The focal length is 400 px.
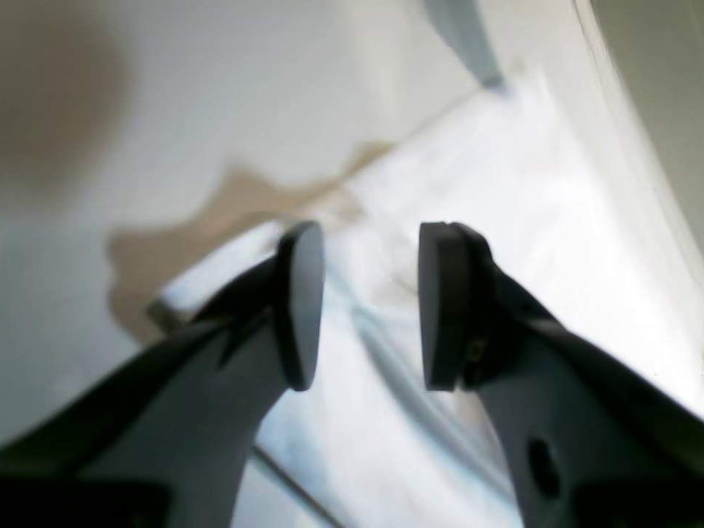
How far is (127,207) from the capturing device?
0.558ft

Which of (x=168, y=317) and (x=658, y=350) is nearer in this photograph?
(x=168, y=317)

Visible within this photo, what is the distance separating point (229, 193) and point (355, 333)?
0.316 ft

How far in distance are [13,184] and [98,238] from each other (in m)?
0.032

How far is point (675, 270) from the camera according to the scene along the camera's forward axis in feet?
1.680

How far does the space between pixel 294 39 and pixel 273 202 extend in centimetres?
10.6

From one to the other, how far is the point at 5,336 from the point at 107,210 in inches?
2.20

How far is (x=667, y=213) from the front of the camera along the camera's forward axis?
50.1cm

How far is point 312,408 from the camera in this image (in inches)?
7.55

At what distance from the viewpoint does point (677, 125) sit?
1.508ft

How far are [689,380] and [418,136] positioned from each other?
0.468m

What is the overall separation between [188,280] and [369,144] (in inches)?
5.59

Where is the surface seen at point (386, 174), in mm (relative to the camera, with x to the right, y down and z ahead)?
(23, -58, 260)

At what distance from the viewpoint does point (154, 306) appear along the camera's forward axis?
0.540 feet

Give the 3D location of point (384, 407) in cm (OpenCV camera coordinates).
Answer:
(1.8, 7.8, 21.6)

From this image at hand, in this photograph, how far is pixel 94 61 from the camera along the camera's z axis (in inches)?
6.84

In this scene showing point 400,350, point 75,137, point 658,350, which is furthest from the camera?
point 658,350

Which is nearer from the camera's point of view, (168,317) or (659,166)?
(168,317)

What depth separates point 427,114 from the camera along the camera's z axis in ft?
0.968

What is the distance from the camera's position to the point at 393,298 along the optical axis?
0.240m

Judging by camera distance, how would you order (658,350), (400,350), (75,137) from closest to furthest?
(75,137), (400,350), (658,350)

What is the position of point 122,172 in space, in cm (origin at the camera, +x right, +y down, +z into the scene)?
(-9.4, -3.8, 17.2)

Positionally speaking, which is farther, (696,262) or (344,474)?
(696,262)
